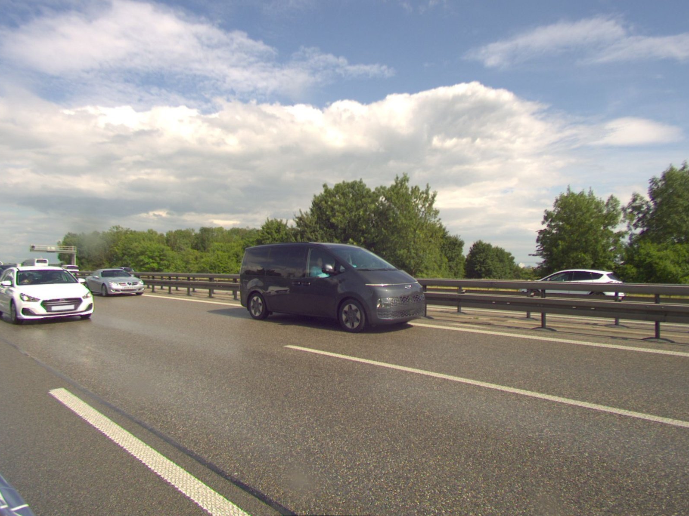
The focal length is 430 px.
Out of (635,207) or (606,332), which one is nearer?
(606,332)

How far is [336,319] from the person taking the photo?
919 centimetres

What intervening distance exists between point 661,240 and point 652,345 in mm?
31458

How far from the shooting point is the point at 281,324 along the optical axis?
33.4 ft

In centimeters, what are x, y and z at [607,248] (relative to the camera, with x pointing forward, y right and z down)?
(3121, 1851, -64)

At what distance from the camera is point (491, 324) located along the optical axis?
1026 cm

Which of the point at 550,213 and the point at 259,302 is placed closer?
the point at 259,302

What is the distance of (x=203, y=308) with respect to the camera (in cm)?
1446

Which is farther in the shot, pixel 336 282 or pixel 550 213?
pixel 550 213

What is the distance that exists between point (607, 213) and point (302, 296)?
29710mm

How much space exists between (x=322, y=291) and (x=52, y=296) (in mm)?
7350

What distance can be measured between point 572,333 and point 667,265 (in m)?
24.8

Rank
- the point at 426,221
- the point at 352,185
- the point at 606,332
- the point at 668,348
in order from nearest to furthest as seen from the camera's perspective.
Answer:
the point at 668,348 < the point at 606,332 < the point at 426,221 < the point at 352,185

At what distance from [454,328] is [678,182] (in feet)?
99.8

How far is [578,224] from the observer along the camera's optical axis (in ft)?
113

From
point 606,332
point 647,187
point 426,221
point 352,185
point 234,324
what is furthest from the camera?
point 352,185

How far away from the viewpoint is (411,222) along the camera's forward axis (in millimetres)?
41992

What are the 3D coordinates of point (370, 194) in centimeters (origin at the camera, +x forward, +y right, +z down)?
(4985, 298, -720)

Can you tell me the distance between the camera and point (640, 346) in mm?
7317

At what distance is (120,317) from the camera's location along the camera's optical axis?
467 inches

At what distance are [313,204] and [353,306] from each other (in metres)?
46.7

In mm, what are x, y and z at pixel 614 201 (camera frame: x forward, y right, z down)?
(31652, 19297, -3922)

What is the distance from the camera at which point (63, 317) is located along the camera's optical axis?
11464 millimetres
